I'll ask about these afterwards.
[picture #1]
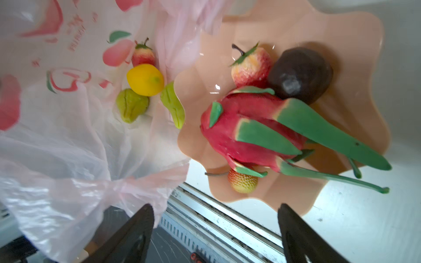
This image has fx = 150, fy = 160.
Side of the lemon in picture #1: left.
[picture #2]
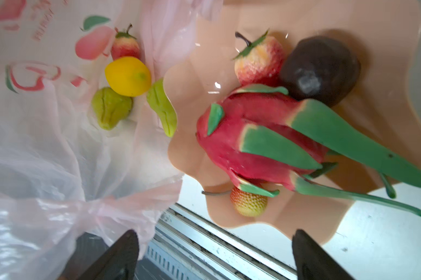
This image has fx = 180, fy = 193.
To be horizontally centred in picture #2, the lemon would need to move right.
